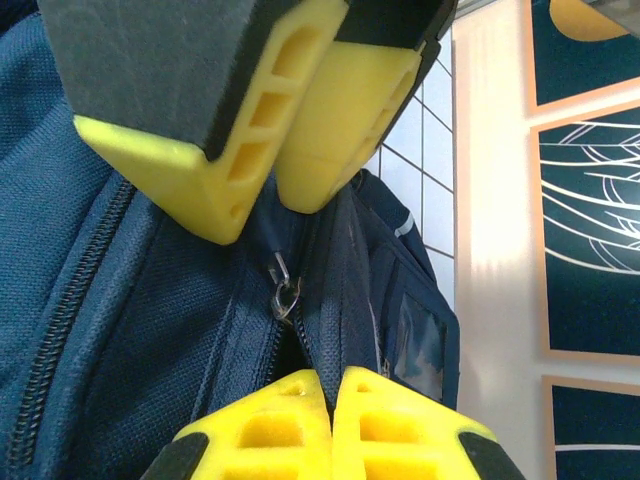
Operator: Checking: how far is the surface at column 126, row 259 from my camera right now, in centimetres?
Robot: 9.4 centimetres
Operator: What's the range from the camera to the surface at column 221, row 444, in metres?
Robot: 0.060 metres
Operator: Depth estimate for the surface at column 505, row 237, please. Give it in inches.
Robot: 22.3 inches
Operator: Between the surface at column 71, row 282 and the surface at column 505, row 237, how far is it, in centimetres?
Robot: 57.5 centimetres
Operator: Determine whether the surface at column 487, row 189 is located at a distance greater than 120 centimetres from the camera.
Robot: No
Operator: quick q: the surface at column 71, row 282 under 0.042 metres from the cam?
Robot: No
